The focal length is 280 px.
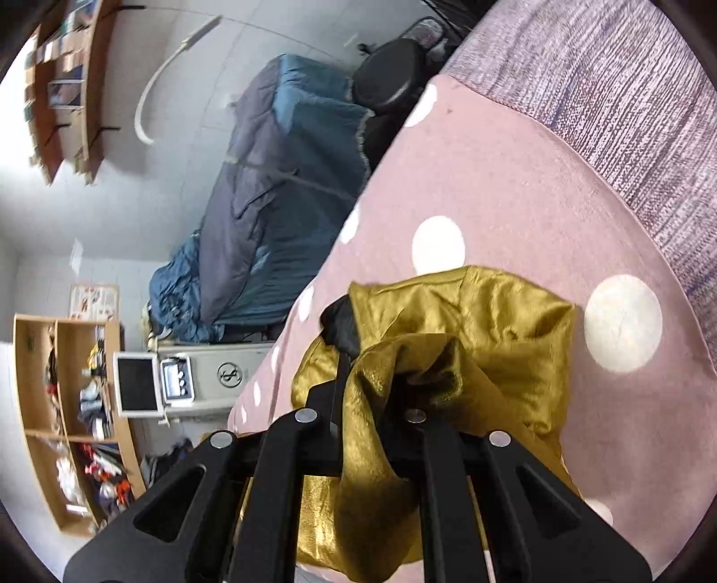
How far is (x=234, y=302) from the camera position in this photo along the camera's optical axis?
4.811 ft

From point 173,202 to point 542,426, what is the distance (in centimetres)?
208.5

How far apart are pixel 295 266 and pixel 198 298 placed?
95.4 centimetres

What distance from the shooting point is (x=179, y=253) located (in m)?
1.668

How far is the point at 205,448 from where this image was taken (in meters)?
0.060

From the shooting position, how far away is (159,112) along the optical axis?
0.846 metres

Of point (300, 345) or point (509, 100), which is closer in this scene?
point (509, 100)

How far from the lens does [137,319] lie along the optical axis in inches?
77.68

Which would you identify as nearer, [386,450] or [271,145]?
[386,450]

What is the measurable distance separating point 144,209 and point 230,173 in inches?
53.41

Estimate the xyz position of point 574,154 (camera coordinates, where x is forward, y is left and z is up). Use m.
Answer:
(0.133, -0.155, 0.098)

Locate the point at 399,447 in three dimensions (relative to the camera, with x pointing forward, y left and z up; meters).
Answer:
(0.070, -0.012, -0.045)

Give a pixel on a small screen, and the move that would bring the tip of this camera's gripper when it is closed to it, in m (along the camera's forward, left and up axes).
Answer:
(134,386), offset (0.968, 1.243, -0.489)

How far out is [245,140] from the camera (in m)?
0.648

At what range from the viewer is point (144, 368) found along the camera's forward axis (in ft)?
3.842

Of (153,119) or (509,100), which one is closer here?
(509,100)

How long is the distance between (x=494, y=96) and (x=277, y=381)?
662 mm

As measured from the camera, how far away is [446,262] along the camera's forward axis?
0.256 m

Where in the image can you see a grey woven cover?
(628, 90)
